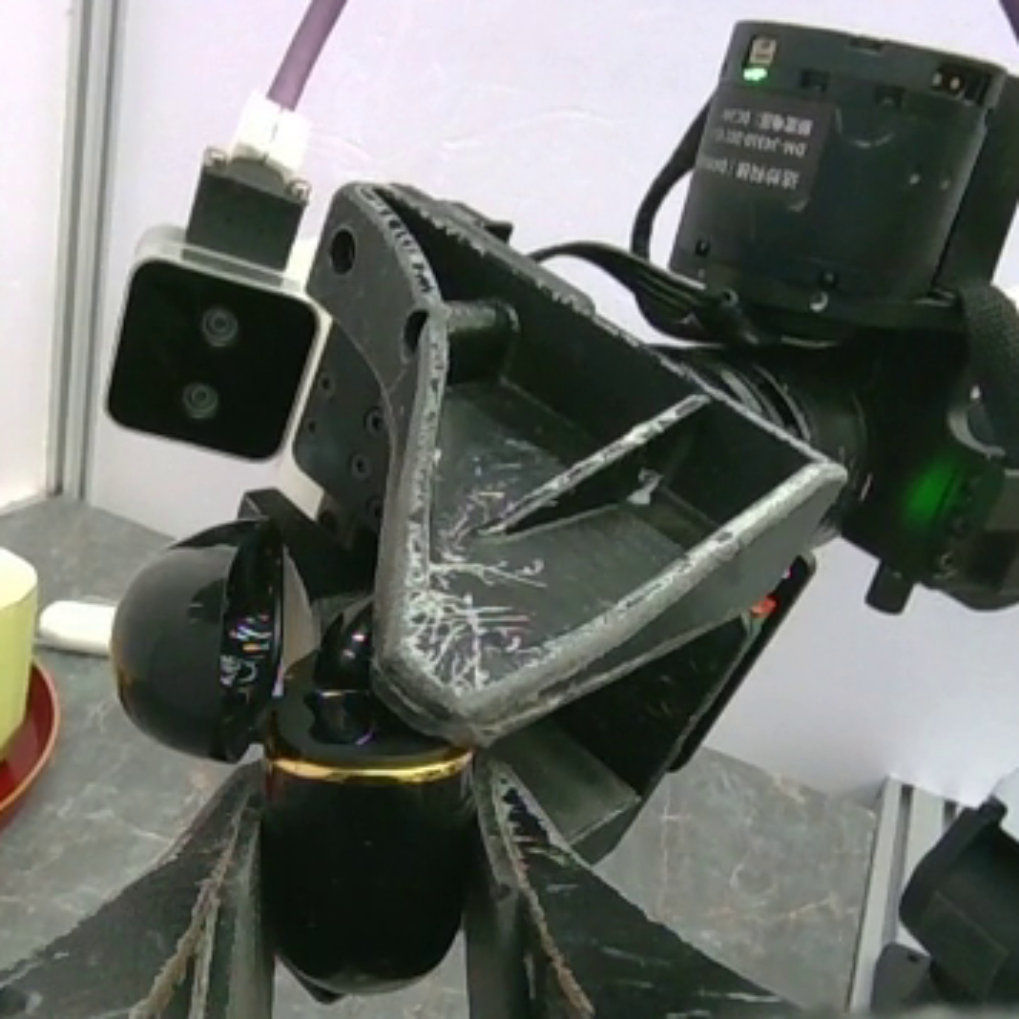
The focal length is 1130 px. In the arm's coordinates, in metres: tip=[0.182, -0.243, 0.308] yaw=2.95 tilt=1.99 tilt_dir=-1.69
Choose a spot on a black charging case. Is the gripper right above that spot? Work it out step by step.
Black charging case: pixel (364, 883)
Spot straight below the gripper: (378, 792)
Offset right in the picture ≈ -0.003 m
Offset up in the picture ≈ -0.029 m
Picture right, in the arm's axes = (cos(yaw), sin(yaw)) = (cos(2.95), sin(2.95)) = (-0.982, 0.190)
Picture up, in the arm's axes = (-sin(yaw), cos(yaw)) = (-0.190, -0.982)
Move = offset right × picture right + offset up × picture up = -0.003 × (-0.982, 0.190) + (-0.029) × (-0.190, -0.982) = (0.008, 0.028) m
Goal = tip + move = (0.182, -0.243) + (0.008, 0.028) = (0.190, -0.215) m
Length of the move = √(0.008² + 0.028²) = 0.029 m
Lined up (within 0.02 m)? 0.029 ≥ 0.02, so no
